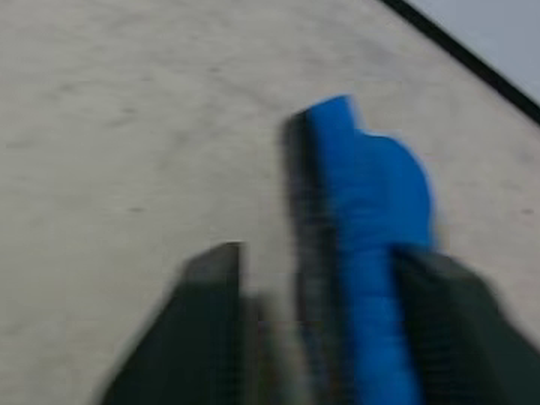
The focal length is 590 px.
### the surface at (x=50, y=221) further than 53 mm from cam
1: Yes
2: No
1

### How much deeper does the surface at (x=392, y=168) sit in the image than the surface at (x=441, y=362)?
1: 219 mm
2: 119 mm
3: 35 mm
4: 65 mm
3

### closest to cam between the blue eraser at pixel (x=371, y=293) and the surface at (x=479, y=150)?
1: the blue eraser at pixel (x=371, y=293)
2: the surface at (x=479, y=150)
1

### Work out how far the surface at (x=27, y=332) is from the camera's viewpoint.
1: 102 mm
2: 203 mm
1

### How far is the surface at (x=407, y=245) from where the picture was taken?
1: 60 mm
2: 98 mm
2

